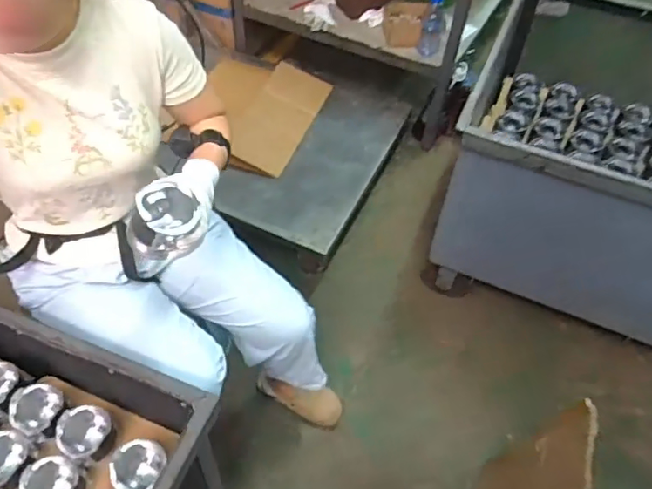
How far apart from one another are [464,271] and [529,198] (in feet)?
1.073

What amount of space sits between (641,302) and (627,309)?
45mm

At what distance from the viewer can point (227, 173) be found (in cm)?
173.6

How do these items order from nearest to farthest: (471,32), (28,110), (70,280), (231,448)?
(28,110), (70,280), (231,448), (471,32)

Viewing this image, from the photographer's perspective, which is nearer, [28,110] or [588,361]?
[28,110]

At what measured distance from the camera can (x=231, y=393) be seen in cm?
147.4

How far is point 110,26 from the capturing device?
0.752 m

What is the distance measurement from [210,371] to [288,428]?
56.1 centimetres

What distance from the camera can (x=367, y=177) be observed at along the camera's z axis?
69.82 inches

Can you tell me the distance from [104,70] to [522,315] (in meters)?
1.426

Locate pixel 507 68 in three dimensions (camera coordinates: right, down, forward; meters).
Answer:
(0.554, -0.540, 1.696)

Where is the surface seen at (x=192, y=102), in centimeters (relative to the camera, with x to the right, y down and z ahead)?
(-23.0, -24.3, 93.3)

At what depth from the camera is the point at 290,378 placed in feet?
4.356

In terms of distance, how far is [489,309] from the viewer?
1781mm

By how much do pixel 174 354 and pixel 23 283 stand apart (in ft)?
0.984

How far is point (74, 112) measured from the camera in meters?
0.771

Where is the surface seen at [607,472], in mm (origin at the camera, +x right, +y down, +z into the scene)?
(681, 551, 1417)

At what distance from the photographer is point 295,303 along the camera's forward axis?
114.3 cm

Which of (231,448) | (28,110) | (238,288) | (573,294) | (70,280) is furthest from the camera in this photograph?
(573,294)

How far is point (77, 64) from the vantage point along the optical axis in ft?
2.435

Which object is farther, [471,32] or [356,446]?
[471,32]

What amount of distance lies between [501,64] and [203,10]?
1118 mm
